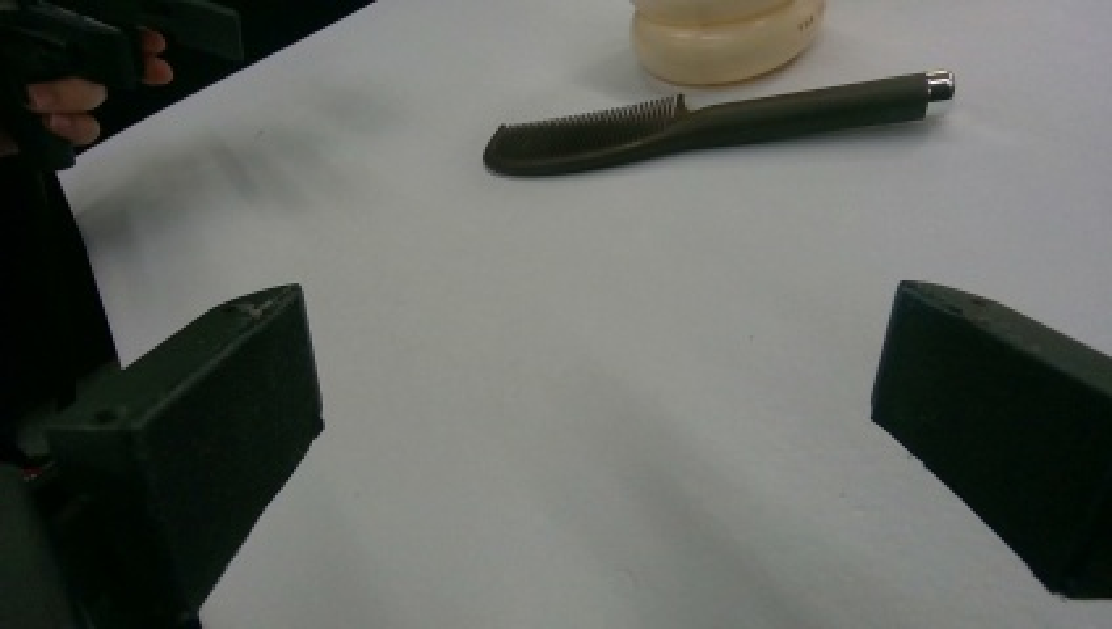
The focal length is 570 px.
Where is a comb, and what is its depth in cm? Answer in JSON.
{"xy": [696, 121], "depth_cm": 26.4}
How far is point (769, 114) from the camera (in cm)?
25.2
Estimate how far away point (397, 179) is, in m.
0.320
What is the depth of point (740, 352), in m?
0.188
